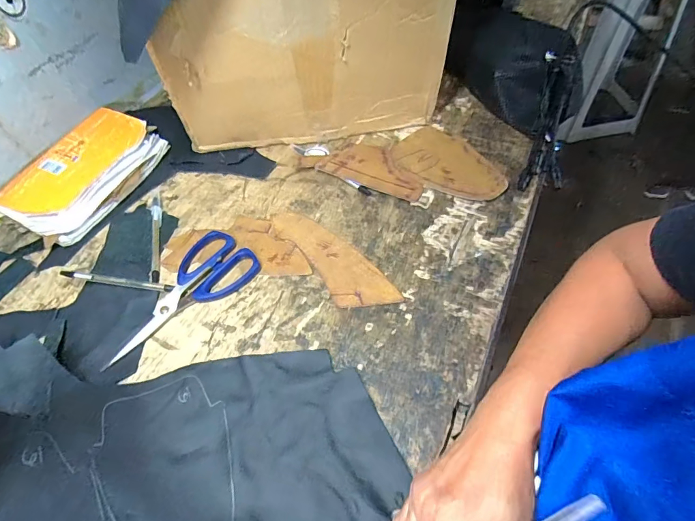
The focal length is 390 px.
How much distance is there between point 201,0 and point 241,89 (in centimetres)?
10.4

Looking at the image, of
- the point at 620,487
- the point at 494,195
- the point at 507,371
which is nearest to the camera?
the point at 620,487

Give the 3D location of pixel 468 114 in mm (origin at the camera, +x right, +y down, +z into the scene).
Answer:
(176, -214, 581)

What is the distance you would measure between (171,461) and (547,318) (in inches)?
13.02

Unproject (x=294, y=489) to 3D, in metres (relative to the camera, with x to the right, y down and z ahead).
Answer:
(-0.043, 0.182, 0.311)

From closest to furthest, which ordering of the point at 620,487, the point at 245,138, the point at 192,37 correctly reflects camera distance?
the point at 620,487 < the point at 192,37 < the point at 245,138

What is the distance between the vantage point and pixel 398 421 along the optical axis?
0.340 metres

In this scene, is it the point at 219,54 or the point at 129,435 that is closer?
the point at 129,435

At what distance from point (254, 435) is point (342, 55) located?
41.3 centimetres

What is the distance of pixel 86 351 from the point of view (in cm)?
39.1

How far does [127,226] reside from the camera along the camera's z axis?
1.602ft

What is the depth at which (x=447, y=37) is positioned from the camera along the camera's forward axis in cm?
47.3

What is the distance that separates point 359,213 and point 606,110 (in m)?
1.640

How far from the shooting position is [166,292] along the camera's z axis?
1.394 feet

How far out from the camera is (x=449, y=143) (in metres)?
0.545

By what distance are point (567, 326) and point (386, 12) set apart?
36.5 centimetres

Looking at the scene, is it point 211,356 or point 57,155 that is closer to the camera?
point 211,356

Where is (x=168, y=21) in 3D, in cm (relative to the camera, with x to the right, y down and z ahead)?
(-18.4, -24.5, 39.6)

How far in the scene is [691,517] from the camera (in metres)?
0.197

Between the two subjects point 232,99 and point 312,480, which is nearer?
point 312,480

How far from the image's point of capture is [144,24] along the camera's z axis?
1.152 ft

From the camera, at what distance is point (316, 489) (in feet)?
1.018
